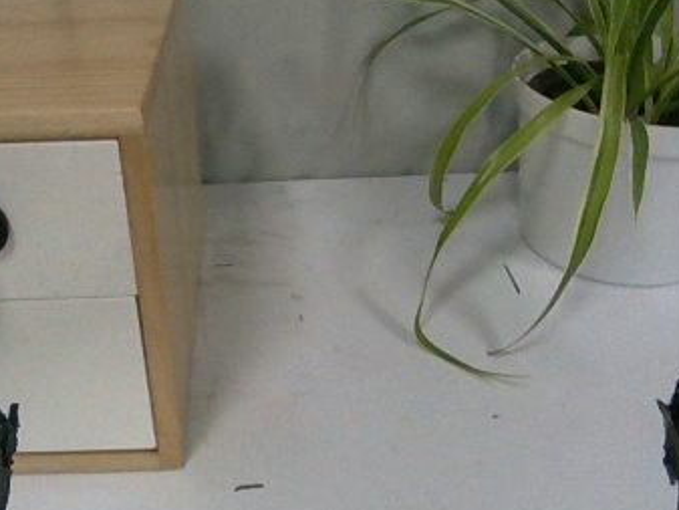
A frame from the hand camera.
the point at column 365, row 13 distance from lens (meters) = 0.642
the point at column 115, row 375 depth (from camera) (meters) = 0.394
which farther the point at column 486, row 33 vs the drawer near column 69, row 208 = point at column 486, row 33
camera depth of the point at column 549, row 75 (meters) = 0.592
the drawer near column 69, row 208 distance from the point at column 486, row 33 (meters) = 0.436
the point at column 549, row 75 to the point at column 478, row 248 straight line (meters) = 0.142
